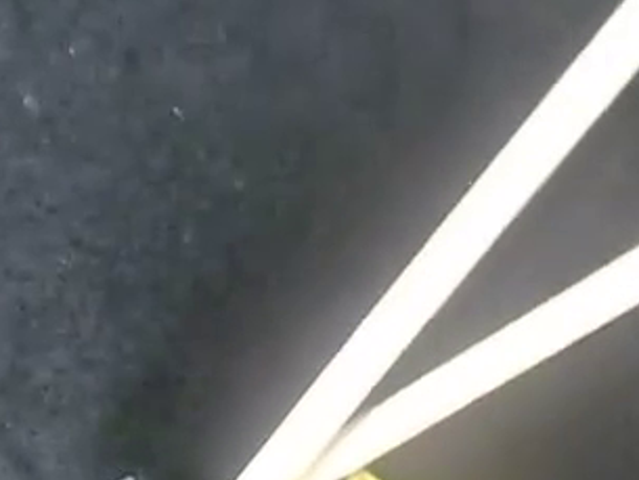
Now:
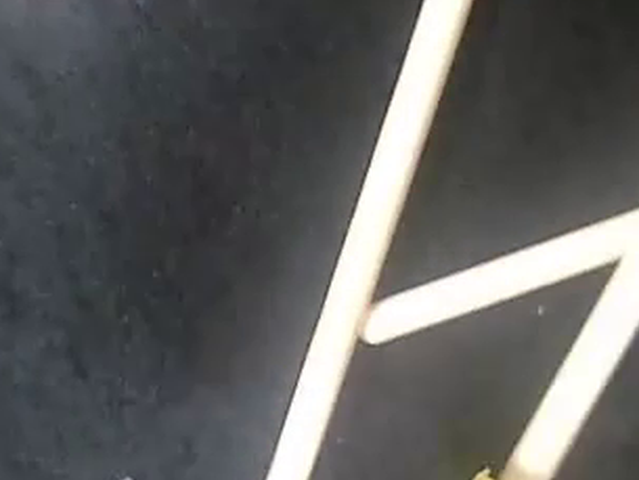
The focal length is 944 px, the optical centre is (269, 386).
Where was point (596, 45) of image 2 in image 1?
out of view
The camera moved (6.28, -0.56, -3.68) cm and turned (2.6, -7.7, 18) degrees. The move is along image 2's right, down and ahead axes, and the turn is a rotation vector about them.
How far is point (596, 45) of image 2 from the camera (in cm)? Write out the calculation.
Same point in image 1: out of view, so can't triangulate
Estimated depth ≈ 12.9 cm
